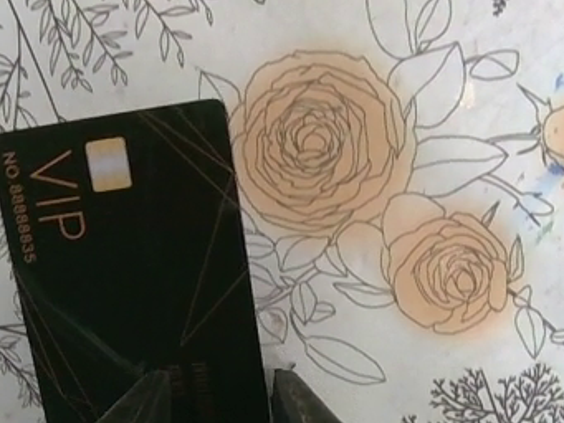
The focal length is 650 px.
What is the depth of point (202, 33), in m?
0.14
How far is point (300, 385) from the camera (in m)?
0.14
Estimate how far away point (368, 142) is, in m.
0.14
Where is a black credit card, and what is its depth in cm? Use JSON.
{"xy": [119, 205], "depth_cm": 14.5}
